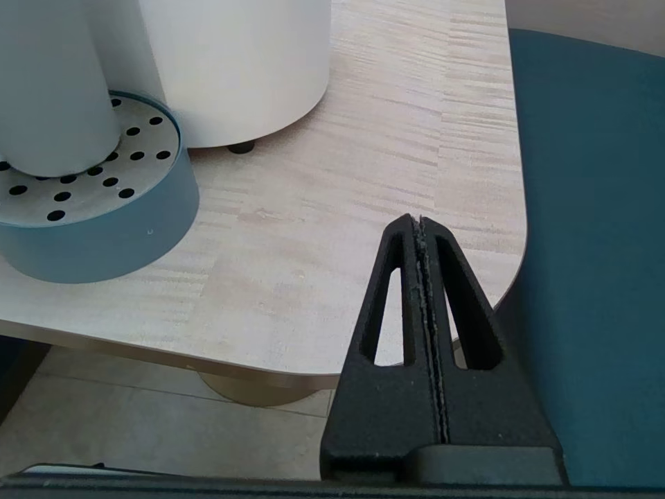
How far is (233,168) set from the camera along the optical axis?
33.3 cm

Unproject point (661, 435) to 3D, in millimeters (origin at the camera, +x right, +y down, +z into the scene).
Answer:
(359, 204, 452)

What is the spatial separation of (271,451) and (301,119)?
753 millimetres

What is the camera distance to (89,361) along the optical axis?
1.061 meters

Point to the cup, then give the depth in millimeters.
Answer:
(19,84), 214 millimeters

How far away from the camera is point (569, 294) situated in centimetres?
56.6

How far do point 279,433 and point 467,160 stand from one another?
2.537 ft

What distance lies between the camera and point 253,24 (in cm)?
27.7

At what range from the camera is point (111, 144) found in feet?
0.878

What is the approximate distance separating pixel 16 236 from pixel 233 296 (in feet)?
0.354

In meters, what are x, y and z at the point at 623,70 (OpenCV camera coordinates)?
(0.621, -0.384, 0.897)

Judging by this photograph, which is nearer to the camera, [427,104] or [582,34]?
[427,104]

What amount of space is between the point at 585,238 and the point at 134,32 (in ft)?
2.010

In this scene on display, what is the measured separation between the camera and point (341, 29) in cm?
46.4

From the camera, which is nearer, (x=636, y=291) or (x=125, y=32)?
(x=125, y=32)

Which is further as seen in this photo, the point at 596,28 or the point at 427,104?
the point at 596,28

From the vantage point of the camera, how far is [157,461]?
0.917m

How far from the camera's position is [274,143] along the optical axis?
0.351 m
